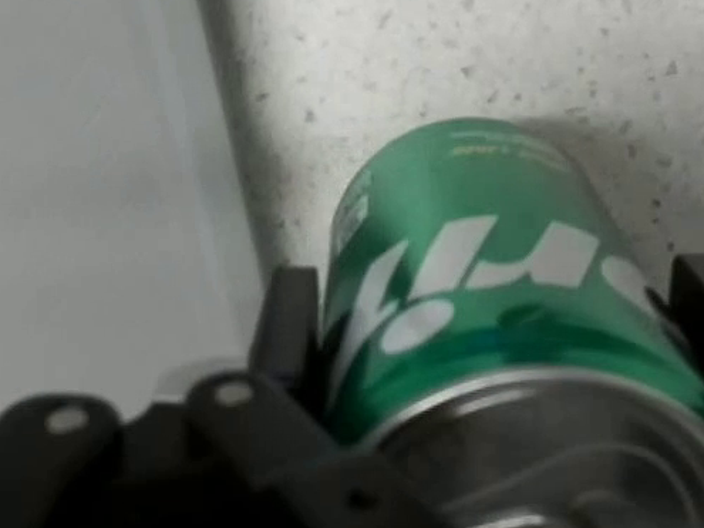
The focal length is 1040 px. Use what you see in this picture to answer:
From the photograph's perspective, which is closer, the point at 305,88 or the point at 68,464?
the point at 68,464

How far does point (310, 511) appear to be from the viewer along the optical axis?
9.5cm

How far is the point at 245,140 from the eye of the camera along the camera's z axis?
0.748ft

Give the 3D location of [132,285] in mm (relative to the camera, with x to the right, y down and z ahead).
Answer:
(-51, 5, 239)

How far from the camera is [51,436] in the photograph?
113 millimetres

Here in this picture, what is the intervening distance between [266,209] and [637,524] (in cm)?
12.7

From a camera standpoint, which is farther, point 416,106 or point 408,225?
point 416,106

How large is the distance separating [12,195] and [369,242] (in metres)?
0.105

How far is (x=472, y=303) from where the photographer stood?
0.132 meters

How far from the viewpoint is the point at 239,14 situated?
217 mm

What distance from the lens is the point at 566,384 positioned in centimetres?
12.2

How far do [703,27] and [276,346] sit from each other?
134mm

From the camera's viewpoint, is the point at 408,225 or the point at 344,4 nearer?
the point at 408,225

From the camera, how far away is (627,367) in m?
0.125

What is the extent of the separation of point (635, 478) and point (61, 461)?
66 mm

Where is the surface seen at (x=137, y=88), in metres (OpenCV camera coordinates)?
(-0.046, -0.038, 0.221)

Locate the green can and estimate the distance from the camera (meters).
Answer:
(494, 275), 0.138 meters

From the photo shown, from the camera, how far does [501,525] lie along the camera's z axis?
0.412ft
